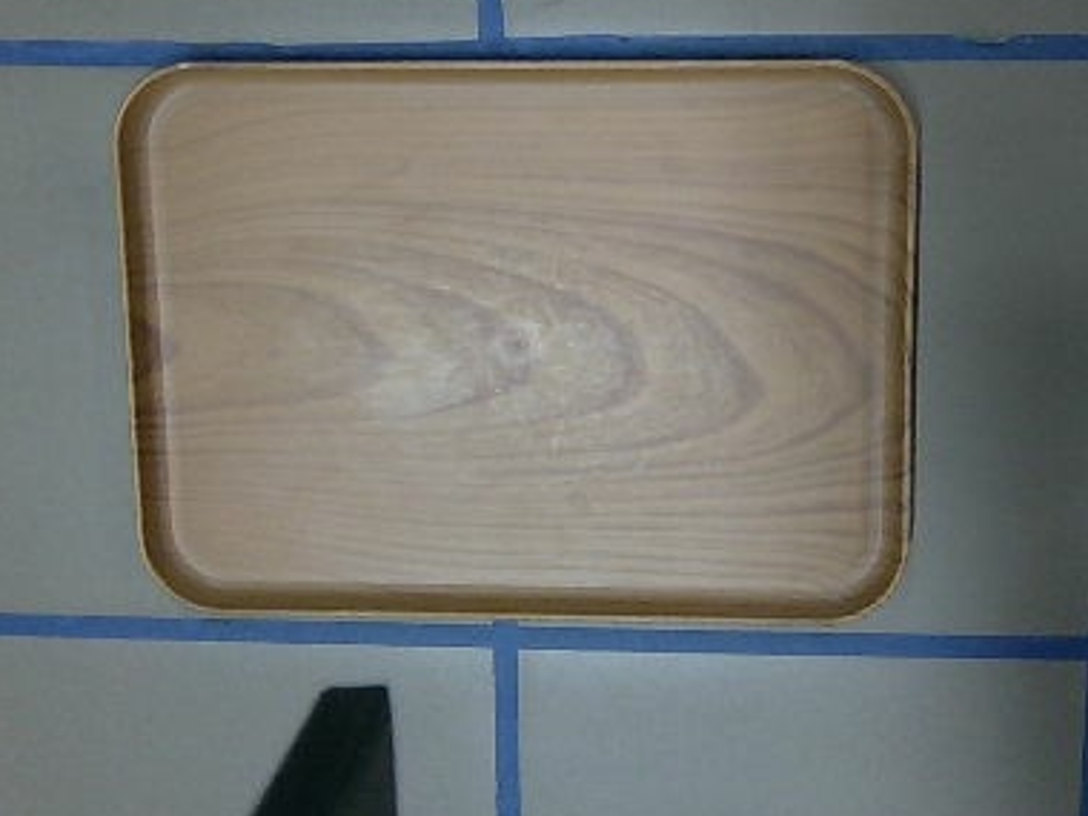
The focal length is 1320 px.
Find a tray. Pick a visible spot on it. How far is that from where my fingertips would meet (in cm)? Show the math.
Where the fingertips would meet: at (789, 711), depth ~ 16.0 cm
Tray: at (502, 339), depth ~ 52.9 cm
Forward = object depth - fingertip depth = 52.9 - 16.0 = 36.9 cm
Right of the fingertips ~ -8.7 cm
Down from the fingertips ~ -1.5 cm
Total distance = sqrt(forward**2 + right**2 + down**2) = sqrt(36.9**2 + (-8.7)**2 + (-1.5)**2) = 37.9 cm
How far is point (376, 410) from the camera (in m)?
0.536
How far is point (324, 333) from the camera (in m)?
0.532
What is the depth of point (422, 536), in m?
0.543
